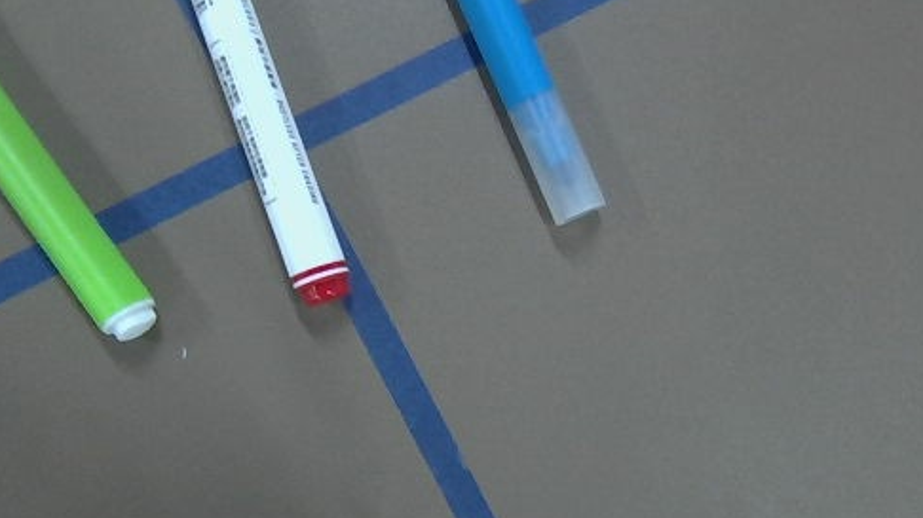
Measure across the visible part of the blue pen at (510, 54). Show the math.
Real span ≈ 1.4 cm
Edges: (487, 65), (534, 45)
Span in the image = √((534 - 487)² + (65 - 45)²) = 51 px
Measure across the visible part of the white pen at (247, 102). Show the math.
Real span ≈ 1.5 cm
Edges: (230, 109), (281, 90)
Span in the image = √((281 - 230)² + (109 - 90)²) = 54 px
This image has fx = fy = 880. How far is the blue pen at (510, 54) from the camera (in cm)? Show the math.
Depth = focal length · real span / span in the image = 880 · 1.4 / 51 = 24.2 cm
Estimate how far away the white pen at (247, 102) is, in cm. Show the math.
Depth = focal length · real span / span in the image = 880 · 1.5 / 54 = 24.4 cm
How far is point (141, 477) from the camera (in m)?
0.243
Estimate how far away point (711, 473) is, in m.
0.261
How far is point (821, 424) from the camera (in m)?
0.264
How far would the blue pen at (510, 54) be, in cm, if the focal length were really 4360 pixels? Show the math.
Depth = focal length · real span / span in the image = 4360 · 1.4 / 51 = 119.7 cm
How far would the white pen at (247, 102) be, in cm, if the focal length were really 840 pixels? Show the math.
Depth = focal length · real span / span in the image = 840 · 1.5 / 54 = 23.3 cm
